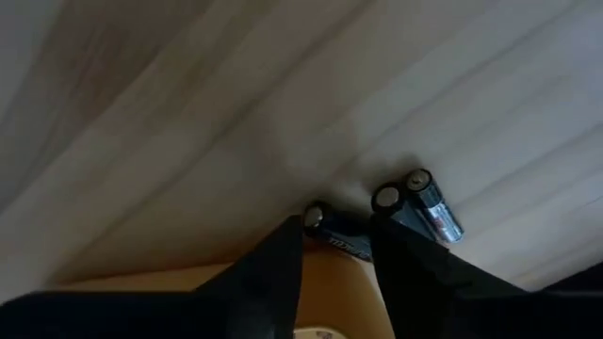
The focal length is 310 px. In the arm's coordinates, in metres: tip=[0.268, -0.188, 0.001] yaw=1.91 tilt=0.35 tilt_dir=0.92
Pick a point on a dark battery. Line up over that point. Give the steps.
Dark battery: pixel (337, 227)
Going straight down, the gripper lands at: (332, 220)
Offset right in the picture ≈ 0.002 m
Offset up in the picture ≈ -0.003 m
Picture right, in the arm's axes = (cos(yaw), sin(yaw)) = (cos(1.91), sin(1.91)) = (-0.333, 0.943)
Picture up, in the arm's axes = (-sin(yaw), cos(yaw)) = (-0.943, -0.333)
Move = offset right × picture right + offset up × picture up = 0.002 × (-0.333, 0.943) + (-0.003) × (-0.943, -0.333) = (0.002, 0.003) m
Target = tip + move = (0.268, -0.188) + (0.002, 0.003) = (0.270, -0.185) m
Distance to move = √(0.002² + 0.003²) = 0.004 m
Already lined up (within 0.02 m)? 0.004 < 0.02, so yes
